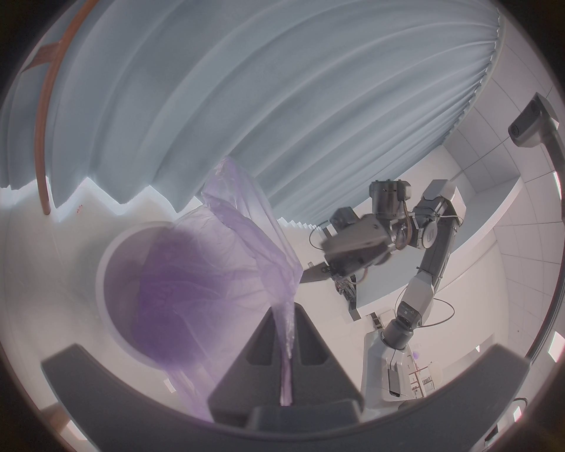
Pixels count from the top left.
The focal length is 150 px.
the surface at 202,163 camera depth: 14.7 inches
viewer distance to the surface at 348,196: 60.6 inches
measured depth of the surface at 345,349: 36.6 inches
